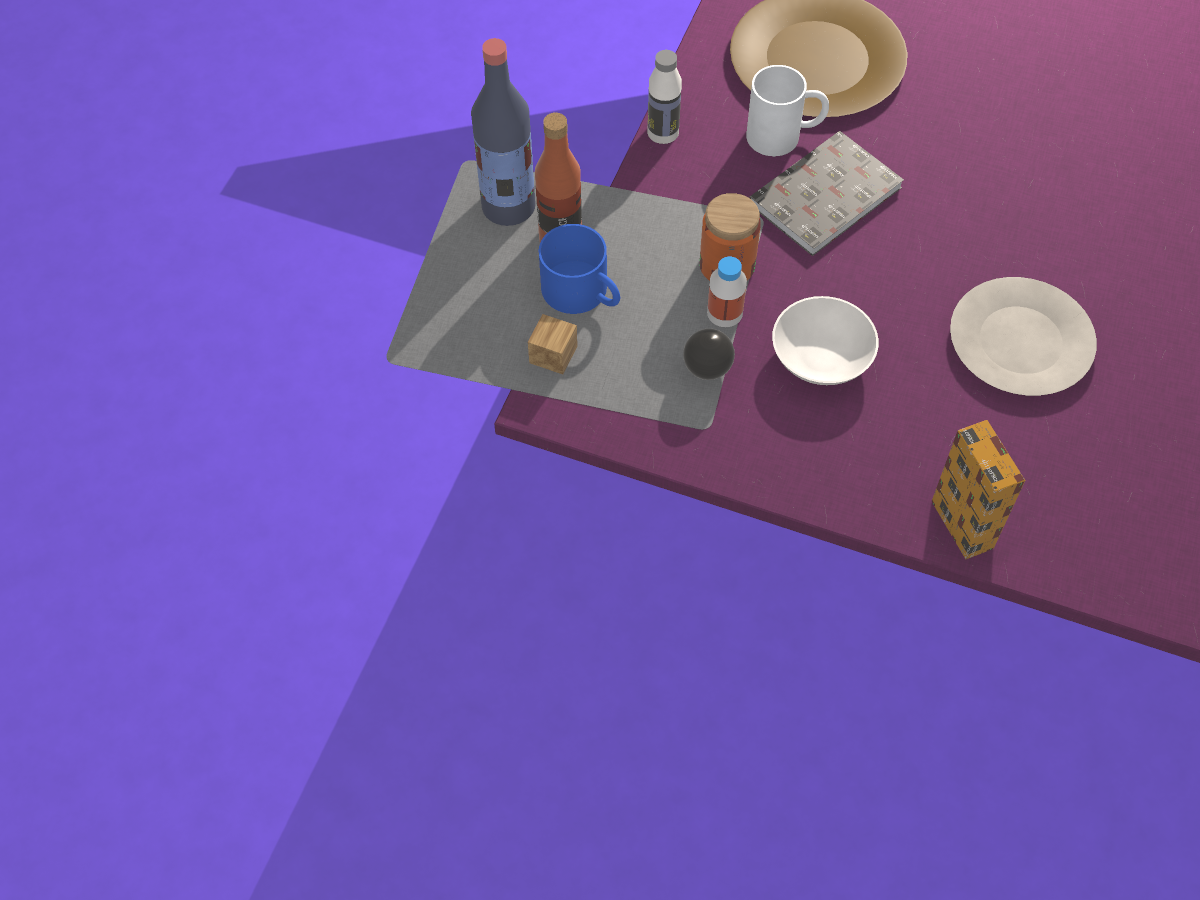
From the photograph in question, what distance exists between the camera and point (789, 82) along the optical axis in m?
2.169

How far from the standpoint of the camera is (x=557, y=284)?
2012mm

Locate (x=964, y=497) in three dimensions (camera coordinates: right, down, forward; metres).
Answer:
(0.430, 0.056, 1.809)

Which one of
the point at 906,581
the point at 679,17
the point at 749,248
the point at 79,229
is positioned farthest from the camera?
the point at 679,17

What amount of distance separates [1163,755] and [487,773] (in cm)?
117.0

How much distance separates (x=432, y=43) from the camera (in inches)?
139.35

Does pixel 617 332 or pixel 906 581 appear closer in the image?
pixel 617 332

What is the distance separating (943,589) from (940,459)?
0.930 metres

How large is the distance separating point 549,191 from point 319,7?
1846 millimetres

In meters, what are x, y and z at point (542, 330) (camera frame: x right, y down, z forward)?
(-0.075, -0.155, 1.988)

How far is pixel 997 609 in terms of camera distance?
110.02 inches

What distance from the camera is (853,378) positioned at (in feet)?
6.435

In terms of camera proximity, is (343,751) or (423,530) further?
(423,530)

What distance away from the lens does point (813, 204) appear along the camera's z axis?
2133 mm

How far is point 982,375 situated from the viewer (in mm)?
1989

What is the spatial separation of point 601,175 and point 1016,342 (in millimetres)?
1486

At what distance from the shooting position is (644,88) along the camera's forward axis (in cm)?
346.2
